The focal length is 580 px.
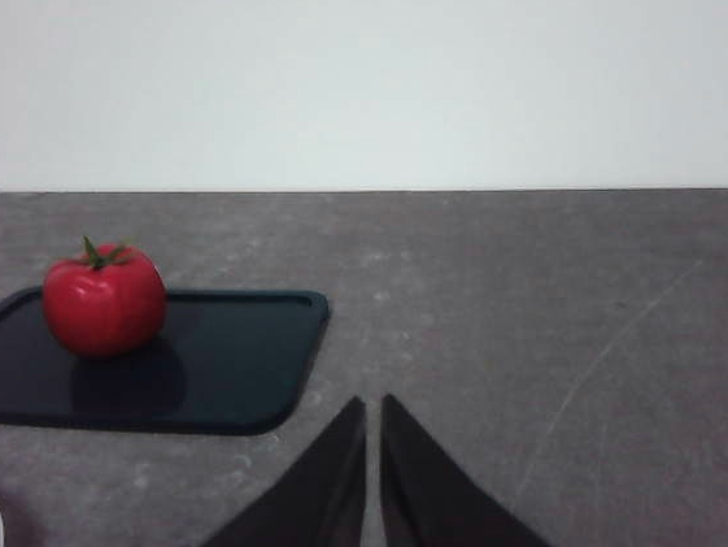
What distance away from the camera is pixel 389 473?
3.99 inches

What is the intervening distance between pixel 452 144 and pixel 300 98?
0.611 ft

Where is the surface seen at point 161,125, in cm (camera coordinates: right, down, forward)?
(-24.6, -18.0, 71.7)

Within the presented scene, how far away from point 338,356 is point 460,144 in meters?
0.38

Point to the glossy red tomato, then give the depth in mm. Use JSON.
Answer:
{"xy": [104, 300], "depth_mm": 374}

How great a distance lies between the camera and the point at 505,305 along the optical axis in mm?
455

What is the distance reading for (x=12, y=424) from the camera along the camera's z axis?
354 mm

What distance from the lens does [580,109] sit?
0.66m

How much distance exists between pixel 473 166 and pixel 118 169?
1.455 feet

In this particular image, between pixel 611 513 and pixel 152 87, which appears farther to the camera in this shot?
pixel 152 87

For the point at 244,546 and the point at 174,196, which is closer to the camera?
the point at 244,546

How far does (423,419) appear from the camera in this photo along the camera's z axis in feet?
1.12

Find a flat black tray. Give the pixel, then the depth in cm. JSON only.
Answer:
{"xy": [223, 356], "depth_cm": 40.2}

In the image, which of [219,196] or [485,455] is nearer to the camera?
[485,455]

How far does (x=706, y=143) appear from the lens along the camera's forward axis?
2.161 feet

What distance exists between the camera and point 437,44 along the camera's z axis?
64.6cm

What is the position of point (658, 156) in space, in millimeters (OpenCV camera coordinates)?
(337, -134, 671)

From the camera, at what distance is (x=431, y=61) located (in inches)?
25.76

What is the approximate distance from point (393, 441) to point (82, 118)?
2.456 feet
